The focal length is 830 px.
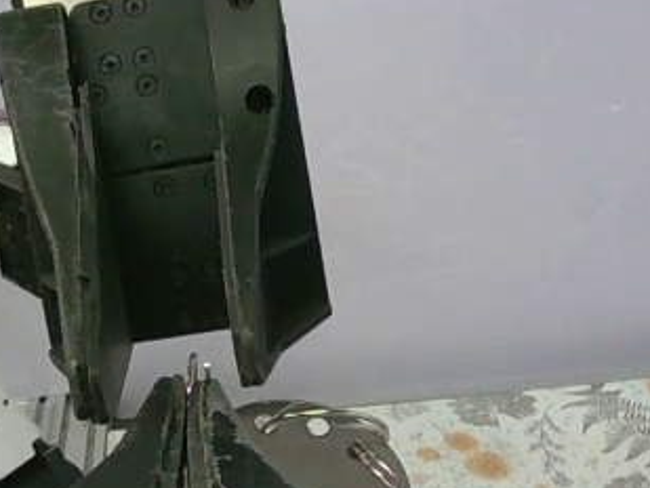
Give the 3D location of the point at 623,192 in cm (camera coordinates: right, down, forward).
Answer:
(30.3, -5.2, 90.7)

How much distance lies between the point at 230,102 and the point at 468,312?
0.745m

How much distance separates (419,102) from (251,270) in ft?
2.183

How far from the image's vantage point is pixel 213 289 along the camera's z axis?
244mm

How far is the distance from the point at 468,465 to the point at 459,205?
26.3cm

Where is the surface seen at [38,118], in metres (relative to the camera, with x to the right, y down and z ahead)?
(-0.076, -0.034, 0.213)

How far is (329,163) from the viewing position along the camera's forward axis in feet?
2.729

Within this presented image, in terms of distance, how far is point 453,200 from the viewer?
2.869ft

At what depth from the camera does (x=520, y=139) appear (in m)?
0.861

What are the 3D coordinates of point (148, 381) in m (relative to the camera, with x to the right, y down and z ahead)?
(-0.194, 0.151, 0.884)

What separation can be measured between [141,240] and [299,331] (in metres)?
0.053

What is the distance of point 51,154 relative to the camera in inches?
8.17

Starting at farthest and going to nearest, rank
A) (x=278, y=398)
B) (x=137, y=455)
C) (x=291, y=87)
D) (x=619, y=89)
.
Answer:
(x=278, y=398)
(x=619, y=89)
(x=291, y=87)
(x=137, y=455)

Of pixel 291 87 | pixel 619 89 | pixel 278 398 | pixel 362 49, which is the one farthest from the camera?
pixel 278 398

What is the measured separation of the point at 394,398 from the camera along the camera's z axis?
939 mm

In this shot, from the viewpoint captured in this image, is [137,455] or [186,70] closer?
[137,455]

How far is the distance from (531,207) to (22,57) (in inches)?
28.95

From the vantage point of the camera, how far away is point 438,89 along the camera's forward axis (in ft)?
2.701

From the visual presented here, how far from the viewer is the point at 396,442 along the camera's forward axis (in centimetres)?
81.6

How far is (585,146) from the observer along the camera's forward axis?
877mm

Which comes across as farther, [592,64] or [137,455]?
[592,64]

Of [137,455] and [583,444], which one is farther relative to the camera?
[583,444]
